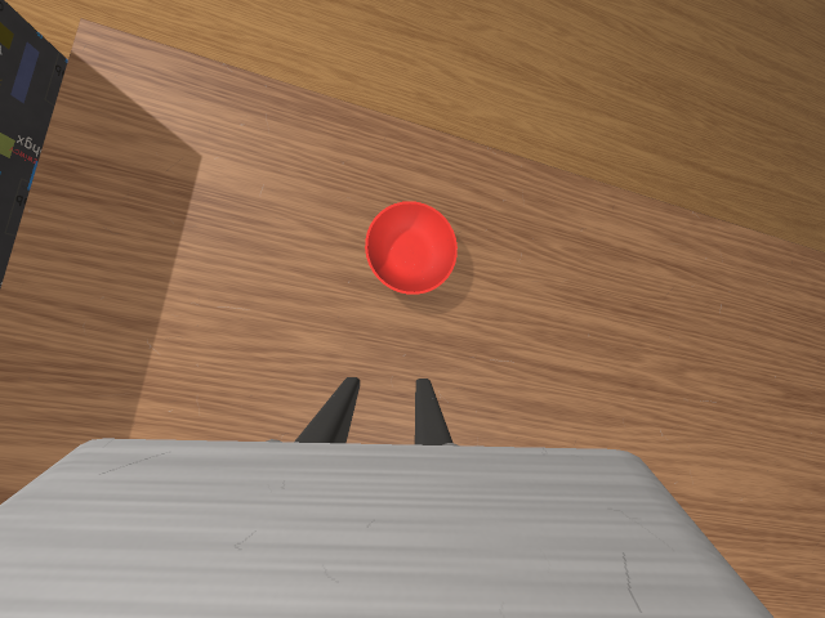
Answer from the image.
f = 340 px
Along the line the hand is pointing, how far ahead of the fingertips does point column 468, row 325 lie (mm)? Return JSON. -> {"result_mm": 309}
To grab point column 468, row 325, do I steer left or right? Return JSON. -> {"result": "right"}
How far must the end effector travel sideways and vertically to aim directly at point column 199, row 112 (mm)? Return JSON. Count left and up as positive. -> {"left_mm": 245, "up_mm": 154}
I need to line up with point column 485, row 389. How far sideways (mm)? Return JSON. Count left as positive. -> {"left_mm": -101}
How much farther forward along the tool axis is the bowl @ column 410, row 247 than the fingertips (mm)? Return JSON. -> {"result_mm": 326}
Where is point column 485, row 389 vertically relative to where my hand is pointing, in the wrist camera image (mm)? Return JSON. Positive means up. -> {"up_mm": -180}
